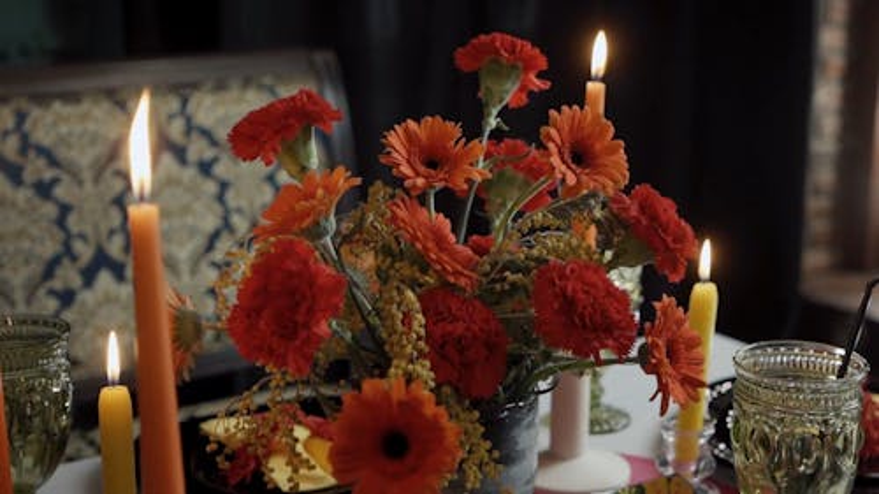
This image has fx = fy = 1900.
Which is the more distant of point (29, 329) and the red carnation at (285, 306)?
A) point (29, 329)
B) the red carnation at (285, 306)

A) point (29, 329)

Which is closer to where the photo was taken from, point (150, 421) or point (517, 259)?
A) point (150, 421)
B) point (517, 259)

A) point (150, 421)

In three-dimensional space, how far apart are point (517, 259) and the red carnation at (285, 306)? Answer in m. Roughly is fine.

0.2 meters

the depth at point (802, 399)?
A) 1.3 meters
B) 0.7 meters

A) 1.3 meters

